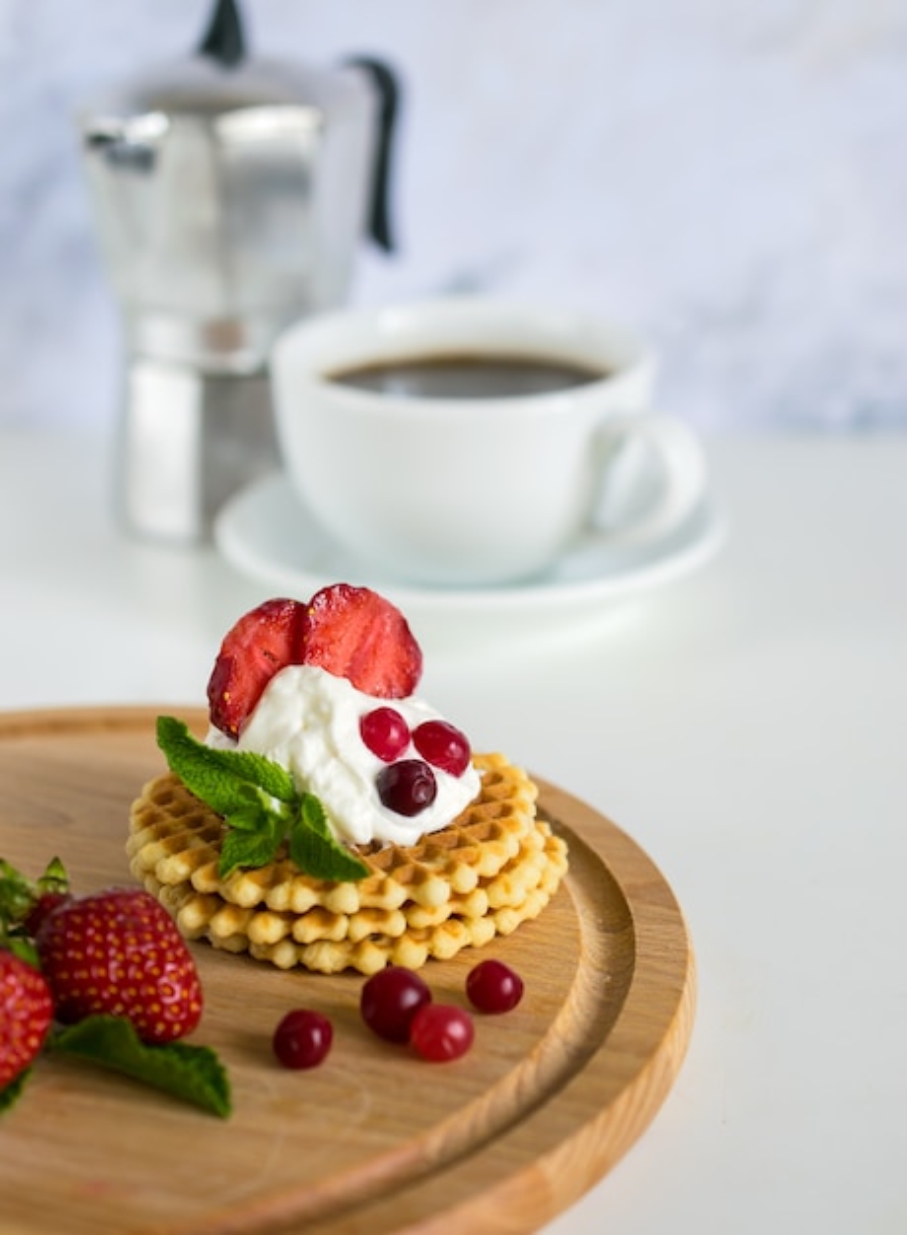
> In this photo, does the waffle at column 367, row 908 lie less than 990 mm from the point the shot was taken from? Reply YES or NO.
YES
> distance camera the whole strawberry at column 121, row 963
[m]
0.562 m
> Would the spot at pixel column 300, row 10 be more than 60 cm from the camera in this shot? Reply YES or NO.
YES
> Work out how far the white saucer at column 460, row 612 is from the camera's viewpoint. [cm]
82.3 cm
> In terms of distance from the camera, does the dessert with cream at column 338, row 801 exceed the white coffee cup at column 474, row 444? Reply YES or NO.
NO
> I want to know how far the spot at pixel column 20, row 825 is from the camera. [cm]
65.6 cm
